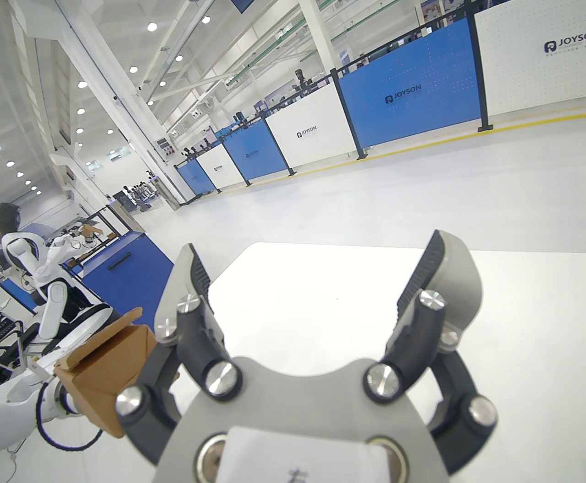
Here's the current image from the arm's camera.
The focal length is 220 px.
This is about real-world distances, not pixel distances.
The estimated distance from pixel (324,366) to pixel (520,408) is twenty-eight centimetres.
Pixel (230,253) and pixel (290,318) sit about two hundred twenty-three centimetres from each other.
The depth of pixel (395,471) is four centimetres.
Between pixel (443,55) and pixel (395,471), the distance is three hundred eighteen centimetres.
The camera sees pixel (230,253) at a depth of two hundred sixty-two centimetres.
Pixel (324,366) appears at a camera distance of forty centimetres.
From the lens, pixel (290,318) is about fifty-three centimetres away.
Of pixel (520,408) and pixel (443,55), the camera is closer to pixel (520,408).
